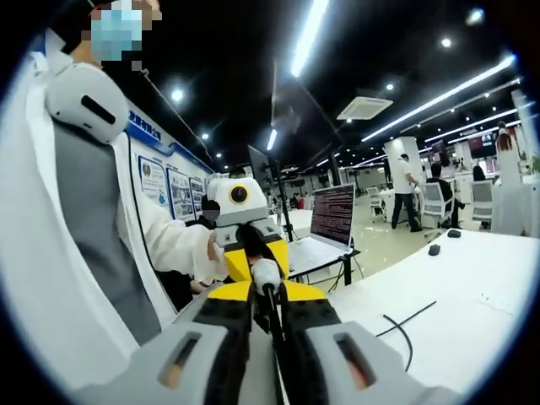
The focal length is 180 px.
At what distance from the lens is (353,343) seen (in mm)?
43

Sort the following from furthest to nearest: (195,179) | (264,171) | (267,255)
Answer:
(195,179) → (264,171) → (267,255)

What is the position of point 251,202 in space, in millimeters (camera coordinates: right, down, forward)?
(-26, -3, 246)

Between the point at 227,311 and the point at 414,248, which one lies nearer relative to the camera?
the point at 227,311

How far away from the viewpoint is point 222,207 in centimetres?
24.0

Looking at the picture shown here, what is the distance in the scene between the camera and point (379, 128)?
3.914 metres

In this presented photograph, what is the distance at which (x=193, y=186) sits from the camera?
331.4 centimetres

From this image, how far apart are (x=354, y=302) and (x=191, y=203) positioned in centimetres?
313.0

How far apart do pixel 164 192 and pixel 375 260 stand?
312.8 cm

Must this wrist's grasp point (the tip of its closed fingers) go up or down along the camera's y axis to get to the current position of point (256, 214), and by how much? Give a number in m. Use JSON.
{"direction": "up", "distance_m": 0.046}

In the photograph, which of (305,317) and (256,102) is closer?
(305,317)

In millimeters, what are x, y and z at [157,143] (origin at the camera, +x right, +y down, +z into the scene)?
(-1558, -843, 2003)

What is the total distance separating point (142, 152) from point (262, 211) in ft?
7.183

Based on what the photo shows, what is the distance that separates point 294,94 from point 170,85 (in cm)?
199.3

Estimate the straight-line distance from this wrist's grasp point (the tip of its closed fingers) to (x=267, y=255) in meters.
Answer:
0.051

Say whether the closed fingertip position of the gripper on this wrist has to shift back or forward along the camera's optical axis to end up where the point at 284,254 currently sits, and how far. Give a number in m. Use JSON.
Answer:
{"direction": "forward", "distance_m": 0.032}

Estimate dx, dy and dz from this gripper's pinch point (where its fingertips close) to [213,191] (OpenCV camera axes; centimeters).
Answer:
(-8.8, -8.0, 13.1)

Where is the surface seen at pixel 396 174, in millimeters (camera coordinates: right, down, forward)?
(2517, -588, 2838)

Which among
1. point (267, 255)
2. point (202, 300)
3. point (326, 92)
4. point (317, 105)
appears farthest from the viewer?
point (326, 92)

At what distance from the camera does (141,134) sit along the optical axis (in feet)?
5.237

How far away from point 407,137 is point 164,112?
21.835 ft

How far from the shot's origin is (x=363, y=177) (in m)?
5.107

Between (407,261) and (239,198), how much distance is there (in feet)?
2.624

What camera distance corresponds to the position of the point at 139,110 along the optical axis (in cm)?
157.5

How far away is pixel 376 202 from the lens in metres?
3.968

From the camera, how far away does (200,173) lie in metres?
3.824

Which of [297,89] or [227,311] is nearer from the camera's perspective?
[227,311]
